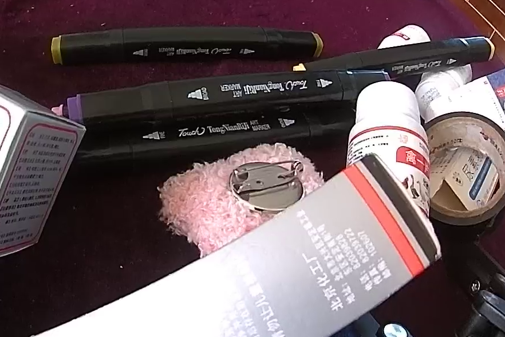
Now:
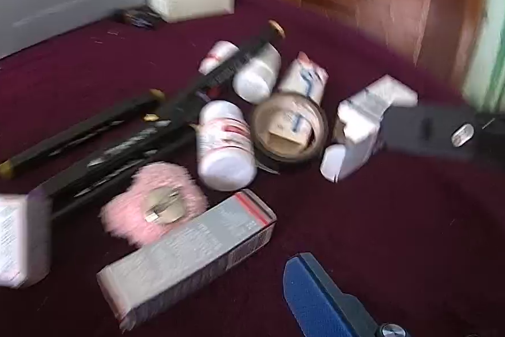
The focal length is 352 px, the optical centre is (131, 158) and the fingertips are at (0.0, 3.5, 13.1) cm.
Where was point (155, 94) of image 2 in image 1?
[315, 39]
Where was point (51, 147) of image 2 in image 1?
[138, 43]
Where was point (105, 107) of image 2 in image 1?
[236, 24]
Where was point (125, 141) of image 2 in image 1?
[251, 85]
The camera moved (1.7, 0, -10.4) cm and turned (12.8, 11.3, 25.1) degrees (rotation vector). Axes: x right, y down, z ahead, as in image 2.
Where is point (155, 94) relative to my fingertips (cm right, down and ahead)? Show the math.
In image 1: (315, 39)
Lens distortion: too large to triangulate
Estimated depth ≈ 30.6 cm
Right of the camera = (x - centre x) · depth / focal length = (155 - 131) · 30.6 / 352 = 2.1 cm
Down from the camera = (y - centre y) · depth / focal length = (94 - 158) · 30.6 / 352 = -5.6 cm
From the fingertips = (right, down, depth) - fingertips = (2.1, -5.6, 30.6) - (0.0, 3.5, 13.1) = (2.1, -9.1, 17.5) cm
If I closed now, would that point be between the fingertips? no
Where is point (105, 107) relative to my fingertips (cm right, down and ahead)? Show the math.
In image 1: (236, 24)
Lens distortion: too large to triangulate
Estimated depth ≈ 32.9 cm
Right of the camera = (x - centre x) · depth / focal length = (105 - 131) · 32.9 / 352 = -2.4 cm
Down from the camera = (y - centre y) · depth / focal length = (107 - 158) · 32.9 / 352 = -4.8 cm
From the fingertips = (right, down, depth) - fingertips = (-2.4, -4.8, 32.9) - (0.0, 3.5, 13.1) = (-2.4, -8.3, 19.8) cm
If I closed now, would that point be between the fingertips? no
